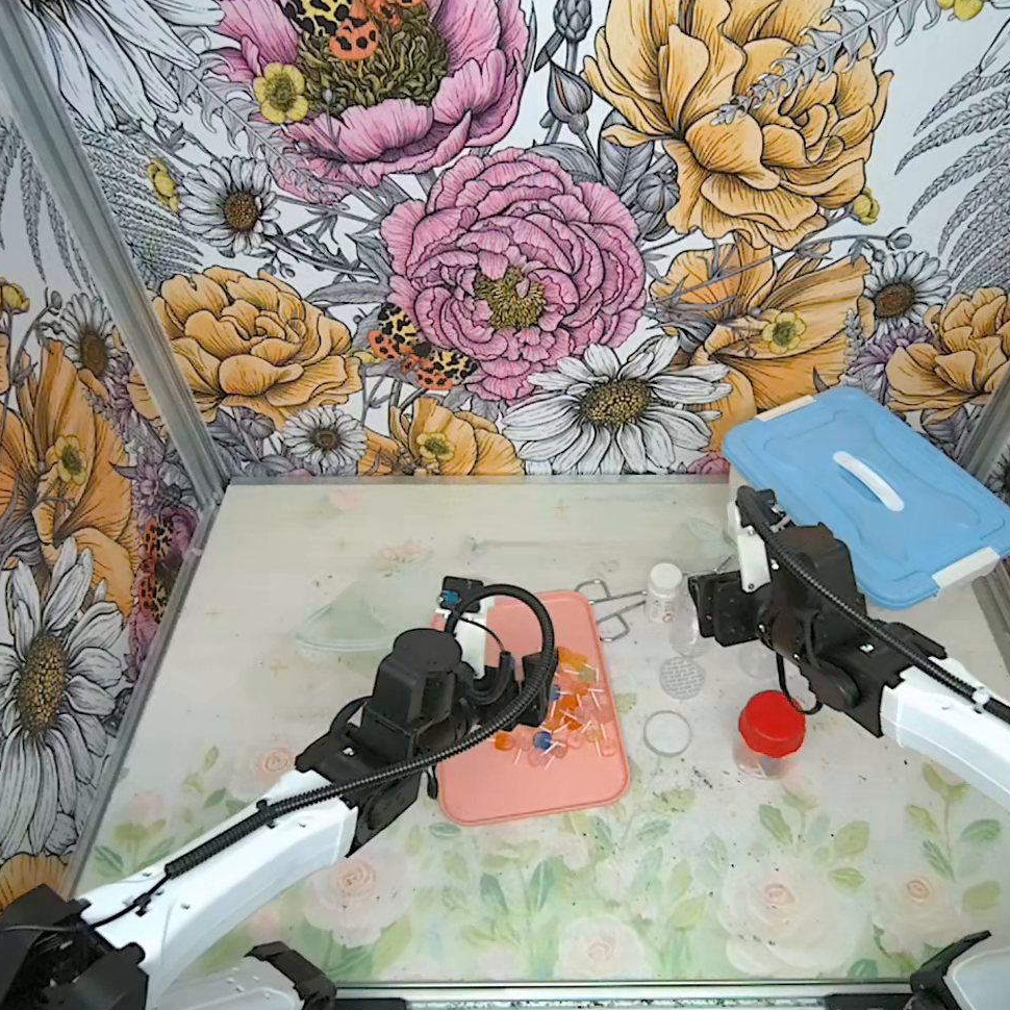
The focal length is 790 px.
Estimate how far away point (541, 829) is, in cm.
89.2
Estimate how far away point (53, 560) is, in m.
0.890
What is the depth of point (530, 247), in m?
0.993
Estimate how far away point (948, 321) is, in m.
1.072
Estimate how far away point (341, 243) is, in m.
0.984
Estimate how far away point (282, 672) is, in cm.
102.2
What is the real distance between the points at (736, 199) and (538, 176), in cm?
23.8
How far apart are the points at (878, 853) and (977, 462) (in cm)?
65.9
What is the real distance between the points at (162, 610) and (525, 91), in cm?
83.4
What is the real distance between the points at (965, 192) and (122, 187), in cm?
99.0
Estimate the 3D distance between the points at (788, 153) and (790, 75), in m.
0.082
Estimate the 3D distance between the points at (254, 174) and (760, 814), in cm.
94.2
